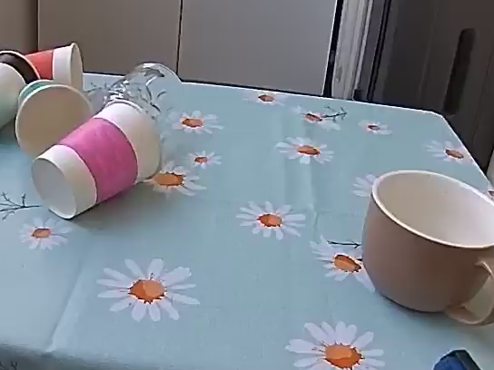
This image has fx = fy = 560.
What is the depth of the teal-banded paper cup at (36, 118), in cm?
50.9
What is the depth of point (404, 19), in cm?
122.4
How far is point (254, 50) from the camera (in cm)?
179.2
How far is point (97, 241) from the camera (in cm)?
40.8
